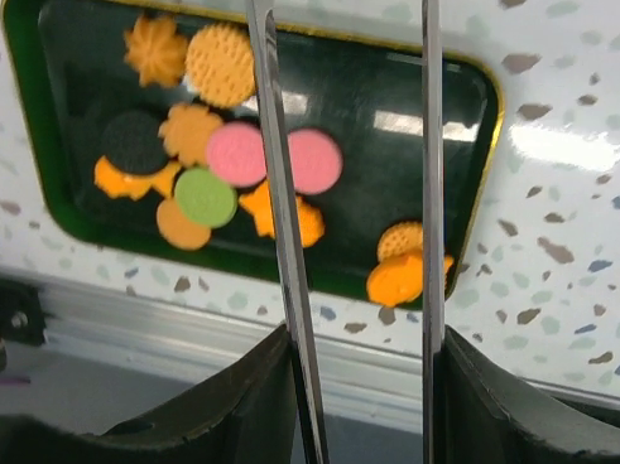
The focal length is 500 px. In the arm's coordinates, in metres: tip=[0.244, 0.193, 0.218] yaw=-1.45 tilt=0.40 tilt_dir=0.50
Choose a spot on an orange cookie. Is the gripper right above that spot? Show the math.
Orange cookie: at (219, 62)
Spot straight below the gripper: (417, 151)
Offset right in the picture ≈ -0.123 m
Offset up in the picture ≈ 0.054 m
Picture right, in the arm's axes = (cos(yaw), sin(yaw)) = (cos(-1.45), sin(-1.45)) = (0.121, -0.993)
Picture up, in the arm's axes = (-sin(yaw), cos(yaw)) = (0.993, 0.121)
Move = offset right × picture right + offset up × picture up = -0.123 × (0.121, -0.993) + 0.054 × (0.993, 0.121) = (0.039, 0.129) m
Target = tip + move = (0.244, 0.193) + (0.039, 0.129) = (0.283, 0.322) m
Length of the move = √(0.039² + 0.129²) = 0.135 m
Lined up (within 0.02 m)? 0.135 ≥ 0.02, so no
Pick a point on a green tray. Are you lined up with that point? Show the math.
Green tray: at (356, 87)
Spot straight below the gripper: (417, 151)
Offset right in the picture ≈ -0.040 m
Offset up in the picture ≈ 0.040 m
Picture right, in the arm's axes = (cos(yaw), sin(yaw)) = (cos(-1.45), sin(-1.45)) = (0.121, -0.993)
Picture up, in the arm's axes = (-sin(yaw), cos(yaw)) = (0.993, 0.121)
Move = offset right × picture right + offset up × picture up = -0.040 × (0.121, -0.993) + 0.040 × (0.993, 0.121) = (0.035, 0.045) m
Target = tip + move = (0.244, 0.193) + (0.035, 0.045) = (0.279, 0.238) m
Length of the move = √(0.035² + 0.045²) = 0.057 m
Lined up (within 0.02 m)? 0.057 ≥ 0.02, so no
